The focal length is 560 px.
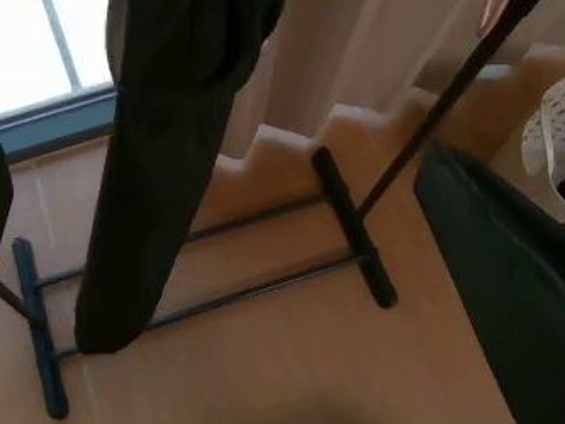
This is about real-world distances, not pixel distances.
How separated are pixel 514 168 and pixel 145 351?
0.831 meters

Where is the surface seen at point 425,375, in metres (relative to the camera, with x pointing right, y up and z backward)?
(0.289, -0.340, -1.249)

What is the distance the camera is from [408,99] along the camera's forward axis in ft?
4.961

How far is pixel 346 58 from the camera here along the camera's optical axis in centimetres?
108.3

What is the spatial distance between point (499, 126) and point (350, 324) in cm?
65.7

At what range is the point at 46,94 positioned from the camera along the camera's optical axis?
1.265m

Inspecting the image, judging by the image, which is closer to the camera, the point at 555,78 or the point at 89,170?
the point at 89,170

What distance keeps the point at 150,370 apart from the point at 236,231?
36.7cm

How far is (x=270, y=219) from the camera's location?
1.329 meters

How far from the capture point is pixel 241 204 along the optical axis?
1.331 meters

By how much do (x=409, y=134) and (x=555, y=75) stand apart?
0.444m

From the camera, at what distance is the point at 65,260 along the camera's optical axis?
1.212 metres

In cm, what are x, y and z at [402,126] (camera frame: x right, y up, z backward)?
(29.7, 22.0, -147.9)

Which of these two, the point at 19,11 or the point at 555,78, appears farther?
the point at 555,78

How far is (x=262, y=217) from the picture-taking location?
1316mm

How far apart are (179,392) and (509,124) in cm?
104.8

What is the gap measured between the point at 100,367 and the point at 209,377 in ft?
0.755

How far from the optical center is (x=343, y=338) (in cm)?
125.0

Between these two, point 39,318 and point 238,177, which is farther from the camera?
point 238,177

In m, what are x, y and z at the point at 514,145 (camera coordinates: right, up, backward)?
(0.446, 0.134, -1.180)

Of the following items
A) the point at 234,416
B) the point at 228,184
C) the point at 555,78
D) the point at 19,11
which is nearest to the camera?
the point at 19,11

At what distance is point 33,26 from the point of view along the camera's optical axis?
3.477ft

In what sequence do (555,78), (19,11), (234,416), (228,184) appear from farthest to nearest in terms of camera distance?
(555,78) → (228,184) → (234,416) → (19,11)
